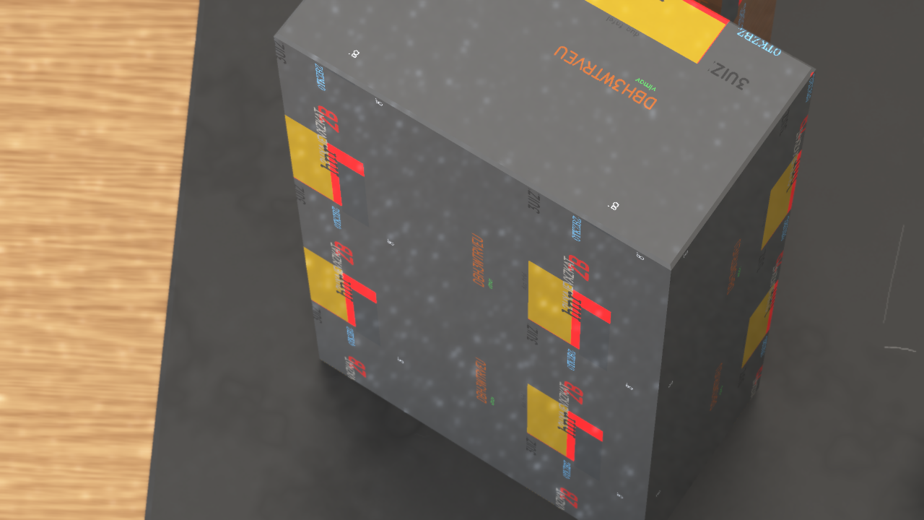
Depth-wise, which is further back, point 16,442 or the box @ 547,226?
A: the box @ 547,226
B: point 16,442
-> B
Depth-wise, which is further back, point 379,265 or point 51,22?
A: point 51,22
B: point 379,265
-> A
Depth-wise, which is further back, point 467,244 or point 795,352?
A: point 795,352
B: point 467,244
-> A
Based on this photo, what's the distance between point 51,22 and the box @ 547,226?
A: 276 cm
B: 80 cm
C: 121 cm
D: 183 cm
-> C
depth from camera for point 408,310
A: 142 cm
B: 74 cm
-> B
